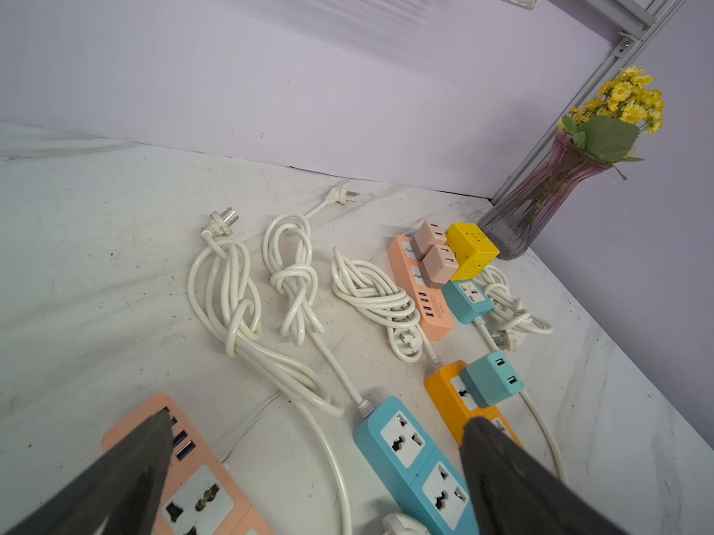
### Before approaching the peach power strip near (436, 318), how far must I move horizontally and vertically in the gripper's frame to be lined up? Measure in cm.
right 15.0 cm, then down 14.8 cm

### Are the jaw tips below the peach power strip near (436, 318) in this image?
yes

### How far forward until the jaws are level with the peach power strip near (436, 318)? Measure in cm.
25.6 cm

